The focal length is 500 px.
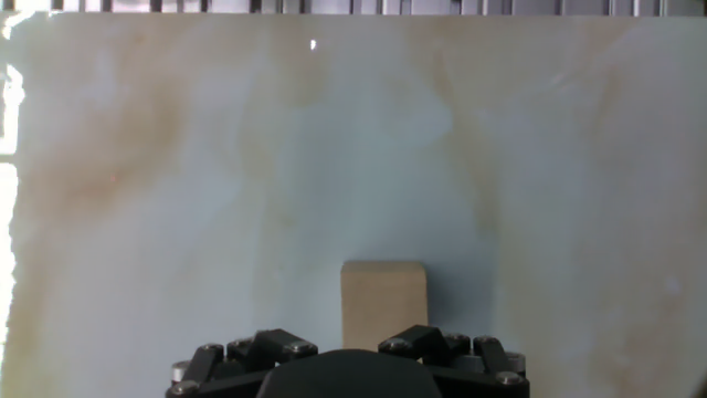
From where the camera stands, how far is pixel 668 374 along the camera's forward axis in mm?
389

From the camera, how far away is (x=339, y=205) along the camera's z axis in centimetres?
39.7

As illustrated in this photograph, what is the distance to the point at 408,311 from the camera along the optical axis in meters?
0.33

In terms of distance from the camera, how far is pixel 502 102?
397 millimetres

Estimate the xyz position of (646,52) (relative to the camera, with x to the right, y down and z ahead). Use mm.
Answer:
(230, -112, 397)

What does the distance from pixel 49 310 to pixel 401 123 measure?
12.48 inches

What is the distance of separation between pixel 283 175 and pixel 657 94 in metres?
0.30

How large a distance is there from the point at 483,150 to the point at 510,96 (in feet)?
0.16

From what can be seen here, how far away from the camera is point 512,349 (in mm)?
391

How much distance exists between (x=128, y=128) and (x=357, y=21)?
0.663 feet

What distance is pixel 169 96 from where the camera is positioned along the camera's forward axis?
0.40 metres

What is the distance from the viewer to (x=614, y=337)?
39.0cm

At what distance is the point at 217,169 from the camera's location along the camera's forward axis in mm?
399

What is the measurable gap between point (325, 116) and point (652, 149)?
259mm

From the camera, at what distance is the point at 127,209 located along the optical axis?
39.9 cm

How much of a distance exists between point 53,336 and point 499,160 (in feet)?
1.25

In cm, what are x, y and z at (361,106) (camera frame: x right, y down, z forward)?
(0.4, -7.0, 39.9)

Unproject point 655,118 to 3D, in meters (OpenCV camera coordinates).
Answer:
(0.236, -0.060, 0.395)
